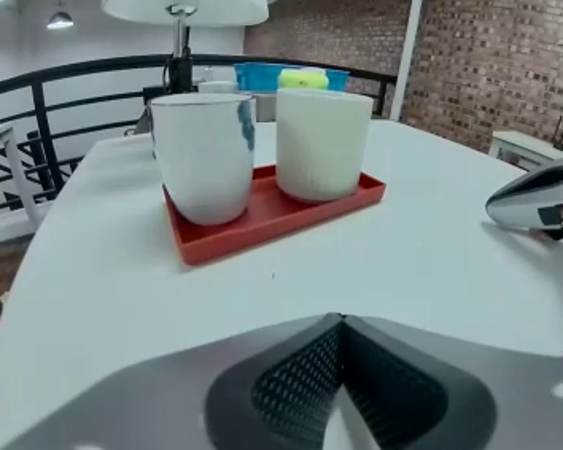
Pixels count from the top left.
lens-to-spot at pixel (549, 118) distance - 0.936 meters
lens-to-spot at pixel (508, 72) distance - 1.092 meters
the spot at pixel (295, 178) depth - 0.217 meters
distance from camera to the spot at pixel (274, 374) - 0.070 meters
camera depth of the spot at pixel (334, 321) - 0.101 meters
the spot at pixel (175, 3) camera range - 0.229 meters
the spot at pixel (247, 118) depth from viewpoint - 0.156 meters
